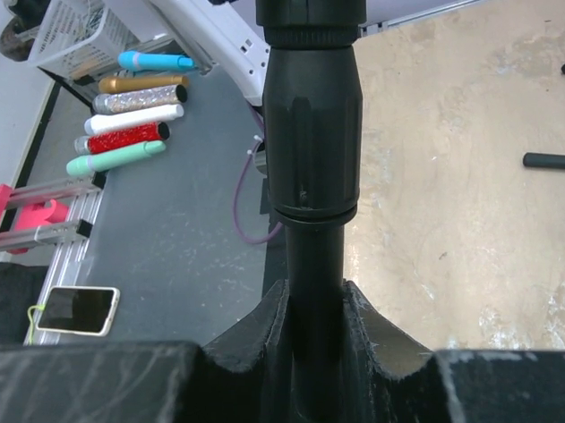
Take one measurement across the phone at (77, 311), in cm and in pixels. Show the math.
True span ≈ 8.2 cm
Endpoints: (76, 333), (80, 286)
Span in pixels = sqrt((80 - 76)^2 + (333 - 286)^2) = 47 px
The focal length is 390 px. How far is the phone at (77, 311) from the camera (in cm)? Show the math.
Depth = focal length * true span / span in pixels = 390 * 8.2 / 47 = 68.0 cm
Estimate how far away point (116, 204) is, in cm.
76.1
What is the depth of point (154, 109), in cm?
78.9
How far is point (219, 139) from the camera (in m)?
0.731
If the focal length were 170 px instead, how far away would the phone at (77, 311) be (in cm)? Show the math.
Depth = focal length * true span / span in pixels = 170 * 8.2 / 47 = 29.7 cm
